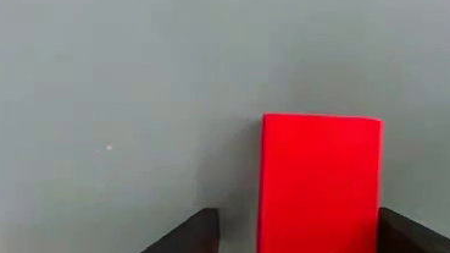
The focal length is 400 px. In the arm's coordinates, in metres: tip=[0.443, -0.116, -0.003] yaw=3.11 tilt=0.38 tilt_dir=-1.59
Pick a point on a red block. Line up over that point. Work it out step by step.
Red block: pixel (321, 148)
Where the gripper would land: (304, 230)
Gap right in the picture ≈ 0.002 m
Gap up in the picture ≈ 0.022 m
Picture right, in the arm's axes = (cos(yaw), sin(yaw)) = (cos(3.11), sin(3.11)) = (-1.000, 0.032)
Picture up, in the arm's axes = (-sin(yaw), cos(yaw)) = (-0.032, -1.000)
Move = gap right × picture right + gap up × picture up = 0.002 × (-1.000, 0.032) + 0.022 × (-0.032, -1.000) = (-0.003, -0.022) m
Target = tip + move = (0.443, -0.116) + (-0.003, -0.022) = (0.440, -0.138) m
Length of the move = √((-0.003)² + (-0.022)²) = 0.022 m
Lined up before moving (within 0.02 m)? 0.022 ≥ 0.02, so no
